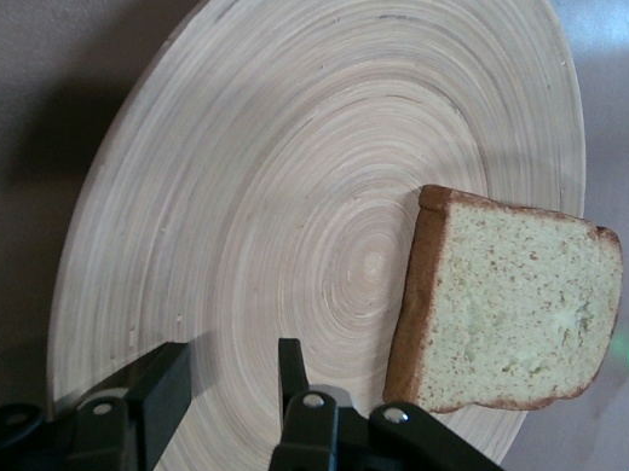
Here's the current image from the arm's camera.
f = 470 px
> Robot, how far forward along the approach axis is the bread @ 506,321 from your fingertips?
The bread @ 506,321: 0.072 m.
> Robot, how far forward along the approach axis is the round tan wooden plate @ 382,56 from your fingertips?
The round tan wooden plate @ 382,56: 0.034 m.
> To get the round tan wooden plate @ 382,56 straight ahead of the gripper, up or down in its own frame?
It's up in the gripper's frame.
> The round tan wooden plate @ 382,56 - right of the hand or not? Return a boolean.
True
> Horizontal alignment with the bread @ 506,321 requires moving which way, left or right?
Easy: right.
